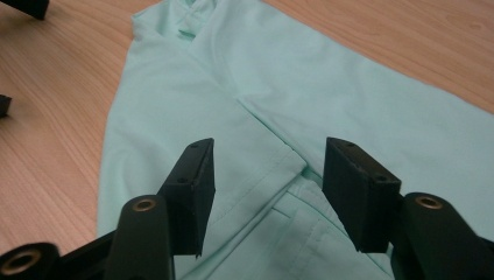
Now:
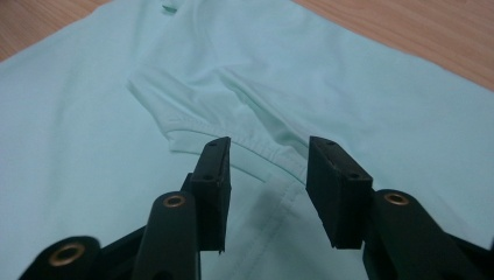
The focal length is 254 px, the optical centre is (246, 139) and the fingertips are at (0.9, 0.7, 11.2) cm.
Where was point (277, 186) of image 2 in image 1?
[302, 224]
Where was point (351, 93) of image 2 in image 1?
[372, 124]
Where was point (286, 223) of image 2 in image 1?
[312, 264]
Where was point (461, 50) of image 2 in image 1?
[478, 80]
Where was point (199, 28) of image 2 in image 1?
[218, 55]
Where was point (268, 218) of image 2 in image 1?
[294, 259]
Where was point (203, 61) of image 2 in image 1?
[221, 90]
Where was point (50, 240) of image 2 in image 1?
out of view
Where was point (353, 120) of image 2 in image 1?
[375, 153]
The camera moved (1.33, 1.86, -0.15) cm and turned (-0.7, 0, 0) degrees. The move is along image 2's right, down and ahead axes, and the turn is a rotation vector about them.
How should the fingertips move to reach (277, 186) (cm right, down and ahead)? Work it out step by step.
In image 1: (302, 224)
Lens distortion: small
Corrected for the turn = (302, 224) rotated by (0.7, 0, 0) degrees = (302, 221)
Parallax in y = 221 - 186 = 35 px
Pixels from centre = 221 - 139 = 82 px
Depth = (focal length · move down - pixels from centre · move ahead) / parallax = (254 · 1.86 - 82 · (-0.15)) / 35 = (472.44 - (-12.3)) / 35 = 484.74 / 35 = 13.8 cm
Right of the camera = (x - centre x) · depth / focal length = (277 - 246) · 13.8 / 254 = 1.7 cm
Down from the camera = (y - centre y) · depth / focal length = (186 - 139) · 13.8 / 254 = 2.6 cm
From the fingertips = (right, down, depth) - fingertips = (1.7, 2.6, 13.8) - (0.9, 0.7, 11.2) = (0.8, 1.9, 2.6) cm
If I closed now, would that point be between the fingertips? no
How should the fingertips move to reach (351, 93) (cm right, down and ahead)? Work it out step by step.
In image 1: (372, 124)
Lens distortion: small
Corrected for the turn = (372, 124) rotated by (0.7, 0, 0) degrees = (372, 121)
Parallax in y = 121 - 93 = 28 px
Pixels from centre = 121 - 139 = -18 px
Depth = (focal length · move down - pixels from centre · move ahead) / parallax = (254 · 1.86 - (-18) · (-0.15)) / 28 = (472.44 - 2.7) / 28 = 469.74 / 28 = 16.8 cm
Right of the camera = (x - centre x) · depth / focal length = (351 - 246) · 16.8 / 254 = 6.9 cm
Down from the camera = (y - centre y) · depth / focal length = (93 - 139) · 16.8 / 254 = -3.0 cm
From the fingertips = (right, down, depth) - fingertips = (6.9, -3.0, 16.8) - (0.9, 0.7, 11.2) = (6.0, -3.7, 5.6) cm
If I closed now, would that point be between the fingertips? no
